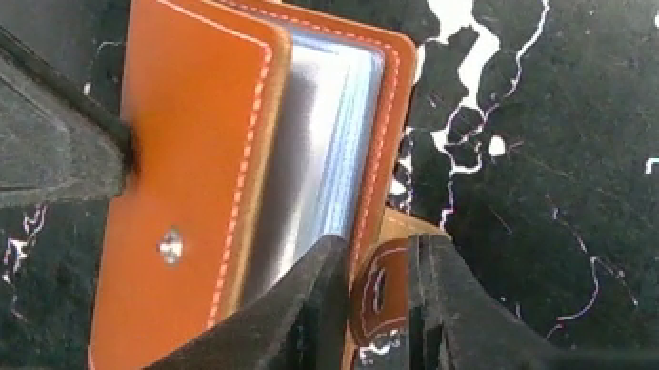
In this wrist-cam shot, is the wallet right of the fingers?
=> No.
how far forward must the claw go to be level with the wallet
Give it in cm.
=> About 0.7 centimetres.
